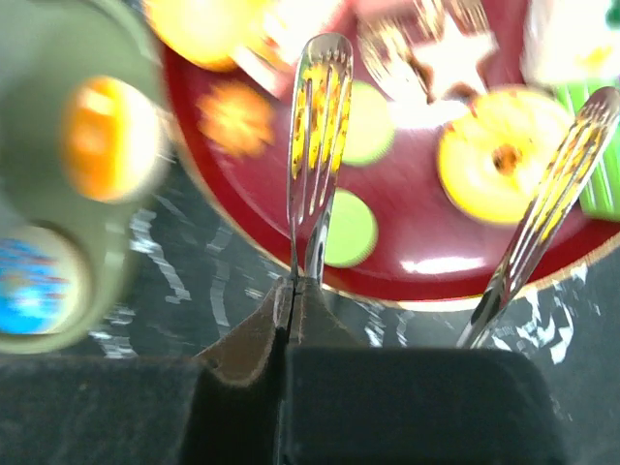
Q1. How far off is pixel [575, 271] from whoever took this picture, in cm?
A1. 24.8 cm or so.

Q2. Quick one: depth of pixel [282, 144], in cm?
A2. Close to 25.5 cm.

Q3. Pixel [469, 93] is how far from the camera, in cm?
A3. It's about 23.2 cm away.

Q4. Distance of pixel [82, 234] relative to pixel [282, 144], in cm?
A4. They're about 14.8 cm apart.

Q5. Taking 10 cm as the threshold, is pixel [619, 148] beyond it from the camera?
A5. Yes

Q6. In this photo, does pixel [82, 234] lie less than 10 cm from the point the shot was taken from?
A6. No

